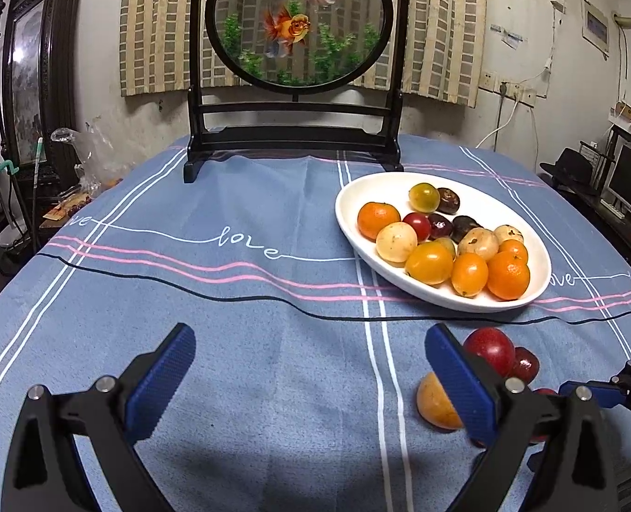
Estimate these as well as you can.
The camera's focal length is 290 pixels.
* **nearer item, the spot at pixel (204,63) vs the spot at pixel (443,284):** the spot at pixel (443,284)
* **distance camera to the spot at pixel (515,348):** 17.3 centimeters
* **dist the spot at pixel (515,348) to the spot at pixel (336,398):** 14.2 centimeters
* **the spot at pixel (367,154) range from camera:** 53.9 centimeters
